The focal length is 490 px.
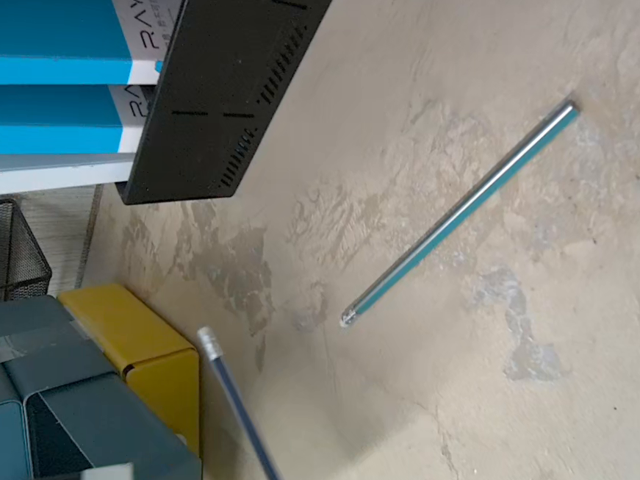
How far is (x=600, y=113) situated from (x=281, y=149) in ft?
0.730

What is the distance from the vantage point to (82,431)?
0.372 meters

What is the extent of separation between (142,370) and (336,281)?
0.228 m

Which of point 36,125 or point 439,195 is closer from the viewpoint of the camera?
point 439,195

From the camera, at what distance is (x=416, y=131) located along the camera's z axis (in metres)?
0.273

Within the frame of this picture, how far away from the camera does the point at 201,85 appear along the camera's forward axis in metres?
0.314

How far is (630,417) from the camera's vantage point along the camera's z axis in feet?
0.667

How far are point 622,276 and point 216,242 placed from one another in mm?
341

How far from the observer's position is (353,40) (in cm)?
30.2

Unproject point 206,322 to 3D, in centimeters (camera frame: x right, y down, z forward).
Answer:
(-10.8, 7.5, 49.1)

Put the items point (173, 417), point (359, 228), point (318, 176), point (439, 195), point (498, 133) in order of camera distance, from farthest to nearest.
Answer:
point (173, 417) > point (318, 176) > point (359, 228) > point (439, 195) > point (498, 133)

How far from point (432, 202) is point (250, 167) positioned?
7.05 inches

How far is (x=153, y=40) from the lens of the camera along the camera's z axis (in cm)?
30.4

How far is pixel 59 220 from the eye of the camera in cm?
73.0

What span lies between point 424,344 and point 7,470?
0.352 metres

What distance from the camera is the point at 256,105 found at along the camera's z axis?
0.353m

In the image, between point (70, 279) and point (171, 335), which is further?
point (70, 279)

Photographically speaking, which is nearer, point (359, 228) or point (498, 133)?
point (498, 133)

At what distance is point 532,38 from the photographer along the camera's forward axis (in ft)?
0.717

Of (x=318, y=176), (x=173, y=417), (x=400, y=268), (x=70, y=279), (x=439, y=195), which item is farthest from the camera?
(x=70, y=279)

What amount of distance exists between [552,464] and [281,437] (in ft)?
0.785

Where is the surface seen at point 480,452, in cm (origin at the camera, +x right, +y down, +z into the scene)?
(8.9, 10.9, 26.5)

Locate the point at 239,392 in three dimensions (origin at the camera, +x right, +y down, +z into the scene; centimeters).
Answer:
(-6.7, 12.0, 42.0)
